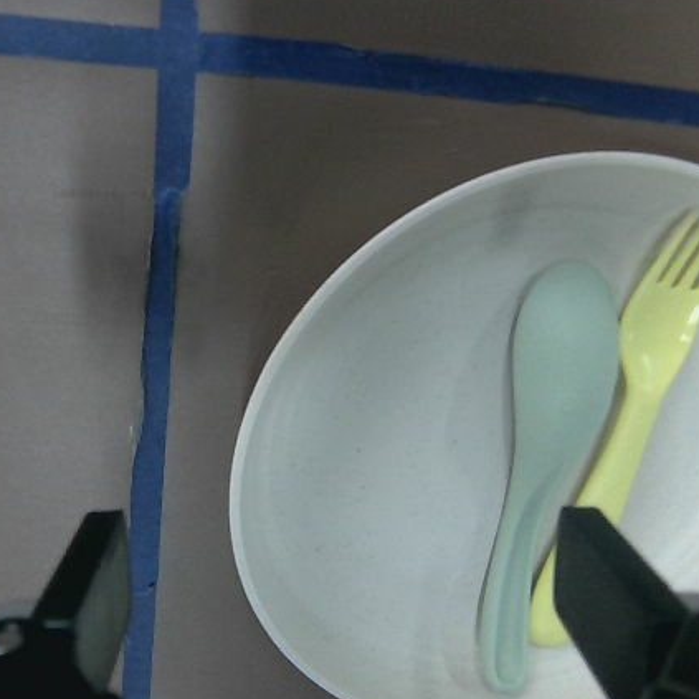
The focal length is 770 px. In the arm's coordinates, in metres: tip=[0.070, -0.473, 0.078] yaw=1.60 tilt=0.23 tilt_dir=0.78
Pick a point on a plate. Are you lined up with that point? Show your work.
Plate: pixel (372, 498)
Where the gripper would land: (293, 394)
Offset right in the picture ≈ 0.027 m
Offset up in the picture ≈ -0.044 m
Picture right, in the arm's axes = (cos(yaw), sin(yaw)) = (cos(1.60), sin(1.60)) = (-0.029, 1.000)
Picture up, in the arm's axes = (-sin(yaw), cos(yaw)) = (-1.000, -0.029)
Move = offset right × picture right + offset up × picture up = 0.027 × (-0.029, 1.000) + (-0.044) × (-1.000, -0.029) = (0.043, 0.028) m
Goal = tip + move = (0.070, -0.473) + (0.043, 0.028) = (0.113, -0.445) m
Length of the move = √(0.043² + 0.028²) = 0.051 m
Lined up (within 0.02 m)? 0.051 ≥ 0.02, so no
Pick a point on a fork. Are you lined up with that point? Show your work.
Fork: pixel (628, 448)
Where the gripper would land: (293, 394)
Offset right in the picture ≈ 0.108 m
Offset up in the picture ≈ -0.029 m
Picture right, in the arm's axes = (cos(yaw), sin(yaw)) = (cos(1.60), sin(1.60)) = (-0.029, 1.000)
Picture up, in the arm's axes = (-sin(yaw), cos(yaw)) = (-1.000, -0.029)
Move = offset right × picture right + offset up × picture up = 0.108 × (-0.029, 1.000) + (-0.029) × (-1.000, -0.029) = (0.026, 0.109) m
Goal = tip + move = (0.070, -0.473) + (0.026, 0.109) = (0.096, -0.364) m
Length of the move = √(0.026² + 0.109²) = 0.112 m
Lined up (within 0.02 m)? 0.112 ≥ 0.02, so no
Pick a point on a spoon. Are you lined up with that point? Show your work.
Spoon: pixel (549, 465)
Where the gripper would land: (293, 394)
Offset right in the picture ≈ 0.081 m
Offset up in the picture ≈ -0.031 m
Picture right, in the arm's axes = (cos(yaw), sin(yaw)) = (cos(1.60), sin(1.60)) = (-0.029, 1.000)
Picture up, in the arm's axes = (-sin(yaw), cos(yaw)) = (-1.000, -0.029)
Move = offset right × picture right + offset up × picture up = 0.081 × (-0.029, 1.000) + (-0.031) × (-1.000, -0.029) = (0.029, 0.082) m
Goal = tip + move = (0.070, -0.473) + (0.029, 0.082) = (0.099, -0.391) m
Length of the move = √(0.029² + 0.082²) = 0.087 m
Lined up (within 0.02 m)? 0.087 ≥ 0.02, so no
